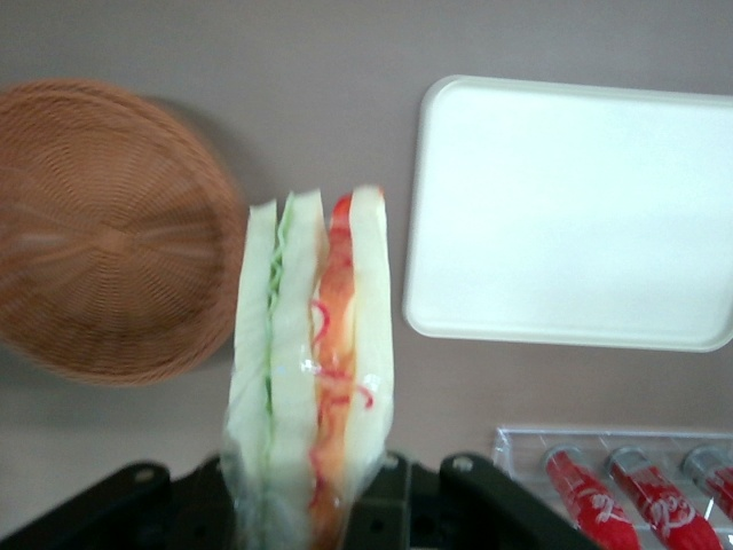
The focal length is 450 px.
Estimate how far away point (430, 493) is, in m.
0.110
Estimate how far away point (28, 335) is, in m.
0.450
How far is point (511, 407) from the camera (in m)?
0.529
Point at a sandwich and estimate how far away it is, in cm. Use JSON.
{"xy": [309, 413], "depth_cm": 11.2}
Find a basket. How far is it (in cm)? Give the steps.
Pixel: (123, 217)
Edges: (123, 89), (123, 384)
Size in the image = 384 − 89 = 295 px
True size ≈ 28.2 cm
Distance from the camera = focal length × true size ÷ size in the image = 450 × 28.2 ÷ 295 = 43.0 cm
